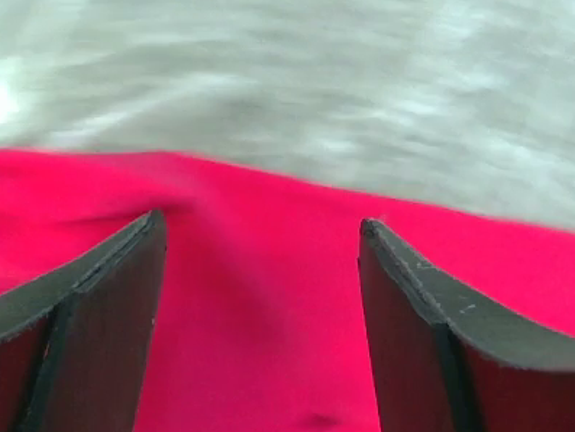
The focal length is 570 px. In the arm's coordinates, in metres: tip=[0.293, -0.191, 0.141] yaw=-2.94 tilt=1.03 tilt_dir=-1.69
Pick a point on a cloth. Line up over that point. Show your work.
Cloth: at (258, 412)
Going straight down, the gripper lands at: (141, 215)
Offset right in the picture ≈ 0.059 m
Offset up in the picture ≈ -0.097 m
Picture right, in the arm's axes = (cos(yaw), sin(yaw)) = (cos(-2.94), sin(-2.94)) = (-0.980, -0.200)
Picture up, in the arm's axes = (-sin(yaw), cos(yaw)) = (0.200, -0.980)
Move = offset right × picture right + offset up × picture up = 0.059 × (-0.980, -0.200) + (-0.097) × (0.200, -0.980) = (-0.077, 0.083) m
Goal = tip + move = (0.293, -0.191) + (-0.077, 0.083) = (0.216, -0.108) m
Distance to move = √((-0.077)² + 0.083²) = 0.113 m
Lined up to begin with (within 0.02 m)? 0.113 ≥ 0.02, so no
